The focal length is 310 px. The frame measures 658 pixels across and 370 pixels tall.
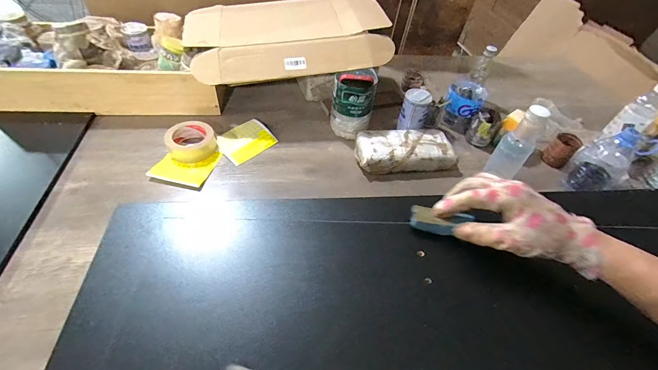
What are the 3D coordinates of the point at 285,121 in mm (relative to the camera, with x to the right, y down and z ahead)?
(-121, -178, 863)

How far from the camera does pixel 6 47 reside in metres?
0.759

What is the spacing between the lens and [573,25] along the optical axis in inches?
51.89

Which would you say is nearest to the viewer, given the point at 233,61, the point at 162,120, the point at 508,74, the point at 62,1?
the point at 233,61

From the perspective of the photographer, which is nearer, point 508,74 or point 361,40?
point 361,40

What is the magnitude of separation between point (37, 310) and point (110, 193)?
0.777 feet

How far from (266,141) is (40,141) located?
52.6 cm

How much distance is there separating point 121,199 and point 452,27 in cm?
122.1

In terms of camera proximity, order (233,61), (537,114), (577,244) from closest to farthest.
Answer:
(577,244) < (537,114) < (233,61)

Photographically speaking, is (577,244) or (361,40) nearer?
(577,244)

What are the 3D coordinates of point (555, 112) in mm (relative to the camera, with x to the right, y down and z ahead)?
(736, -236, 999)

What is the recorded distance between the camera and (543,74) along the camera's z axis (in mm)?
1196

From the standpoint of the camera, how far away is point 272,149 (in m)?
0.783

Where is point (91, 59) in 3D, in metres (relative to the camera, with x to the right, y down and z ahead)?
(-0.648, -0.342, 0.839)

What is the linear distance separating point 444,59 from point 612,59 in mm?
637

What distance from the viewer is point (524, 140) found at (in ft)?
2.204

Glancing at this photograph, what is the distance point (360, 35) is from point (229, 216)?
1.803ft

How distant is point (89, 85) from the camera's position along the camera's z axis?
0.765 meters

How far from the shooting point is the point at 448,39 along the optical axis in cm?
121.1

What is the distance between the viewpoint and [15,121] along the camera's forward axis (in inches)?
30.27

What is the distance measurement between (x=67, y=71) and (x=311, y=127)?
604 millimetres

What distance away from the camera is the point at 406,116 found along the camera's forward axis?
793 millimetres
